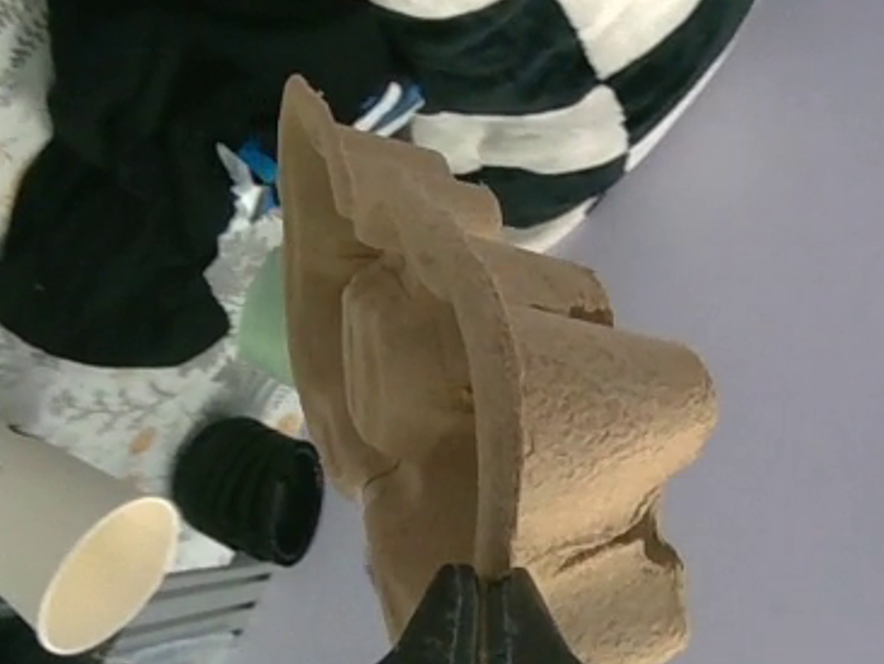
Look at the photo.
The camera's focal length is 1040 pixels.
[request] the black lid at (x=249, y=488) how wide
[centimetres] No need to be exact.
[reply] ~11 centimetres
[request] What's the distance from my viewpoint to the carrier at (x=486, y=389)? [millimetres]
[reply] ~143 millimetres
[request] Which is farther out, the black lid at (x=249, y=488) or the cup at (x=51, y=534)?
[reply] the black lid
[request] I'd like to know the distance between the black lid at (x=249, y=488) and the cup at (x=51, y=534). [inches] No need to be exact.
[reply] ~10 inches
